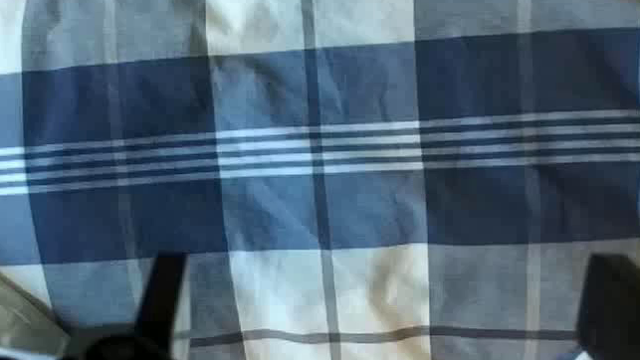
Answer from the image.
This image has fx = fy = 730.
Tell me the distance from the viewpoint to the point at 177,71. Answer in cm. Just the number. 57.4
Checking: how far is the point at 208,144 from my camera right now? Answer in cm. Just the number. 57.7
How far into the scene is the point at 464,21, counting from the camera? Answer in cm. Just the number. 55.8
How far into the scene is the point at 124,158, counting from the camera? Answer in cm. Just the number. 58.0
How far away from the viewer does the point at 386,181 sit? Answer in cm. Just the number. 57.4
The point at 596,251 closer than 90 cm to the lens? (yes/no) Yes.
